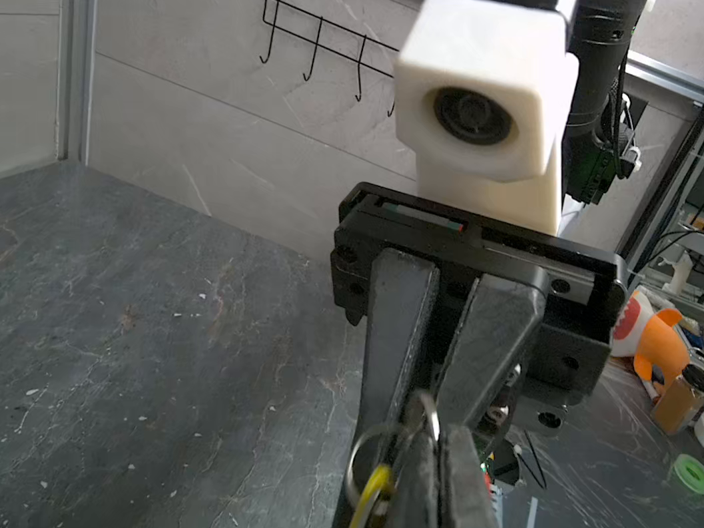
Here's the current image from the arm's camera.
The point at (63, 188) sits 82.7 centimeters from the camera.
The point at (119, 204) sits 83.3 centimeters from the camera.
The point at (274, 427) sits 55.3 centimeters from the camera.
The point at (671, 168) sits 61.0 centimeters from the camera.
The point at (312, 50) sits 74.2 centimeters from the camera.
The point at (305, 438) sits 54.8 centimeters from the camera.
